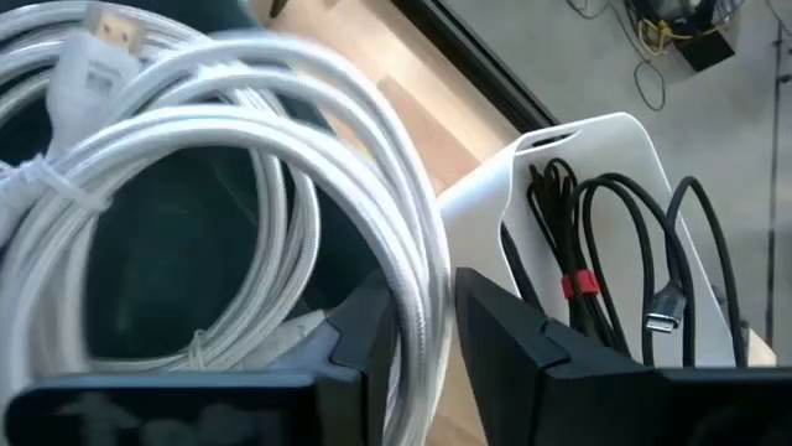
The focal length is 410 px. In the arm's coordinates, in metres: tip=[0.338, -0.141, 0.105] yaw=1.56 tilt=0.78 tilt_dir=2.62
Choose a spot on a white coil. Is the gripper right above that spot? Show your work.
White coil: at (415, 291)
Where the gripper would land: (432, 290)
Offset right in the picture: about -0.008 m
Offset up in the picture: about -0.001 m
Picture right, in the arm's axes = (cos(yaw), sin(yaw)) = (cos(1.56), sin(1.56)) = (0.011, 1.000)
Picture up, in the arm's axes = (-sin(yaw), cos(yaw)) = (-1.000, 0.011)
Move = offset right * picture right + offset up * picture up = -0.008 * (0.011, 1.000) + (-0.001) * (-1.000, 0.011) = (0.001, -0.008) m
Goal = tip + move = (0.338, -0.141) + (0.001, -0.008) = (0.339, -0.149) m
Length of the move = sqrt(0.001^2 + (-0.008)^2) = 0.008 m
Lined up (within 0.02 m)? 0.008 < 0.02, so yes
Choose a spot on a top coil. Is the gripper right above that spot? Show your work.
Top coil: at (187, 138)
Where the gripper would land: (432, 290)
Offset right in the picture: about -0.065 m
Offset up in the picture: about 0.039 m
Picture right, in the arm's axes = (cos(yaw), sin(yaw)) = (cos(1.56), sin(1.56)) = (0.011, 1.000)
Picture up, in the arm's axes = (-sin(yaw), cos(yaw)) = (-1.000, 0.011)
Move = offset right * picture right + offset up * picture up = -0.065 * (0.011, 1.000) + 0.039 * (-1.000, 0.011) = (-0.040, -0.065) m
Goal = tip + move = (0.338, -0.141) + (-0.040, -0.065) = (0.298, -0.206) m
Length of the move = sqrt((-0.040)^2 + (-0.065)^2) = 0.076 m
Lined up (within 0.02 m)? 0.076 >= 0.02, so no
